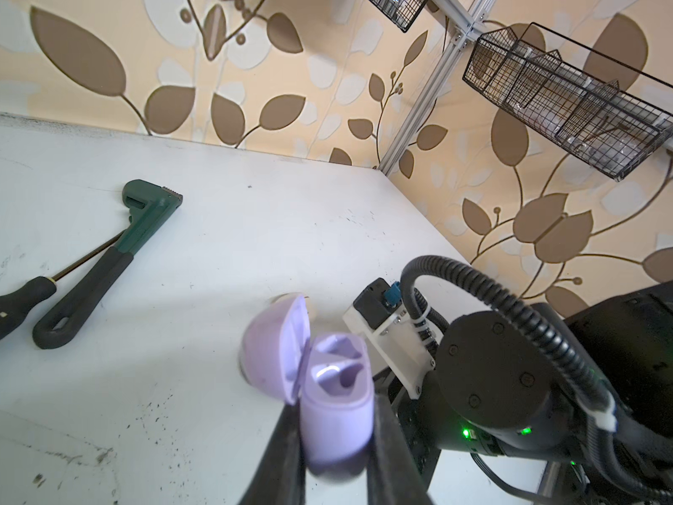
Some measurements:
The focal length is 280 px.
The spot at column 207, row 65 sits 490 millimeters from the camera.
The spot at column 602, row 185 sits 597 millimeters from the camera.
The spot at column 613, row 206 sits 588 millimeters from the camera.
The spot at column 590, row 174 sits 609 millimeters from the camera.
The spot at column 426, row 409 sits 224 millimeters from the camera.
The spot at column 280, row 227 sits 480 millimeters from the camera.
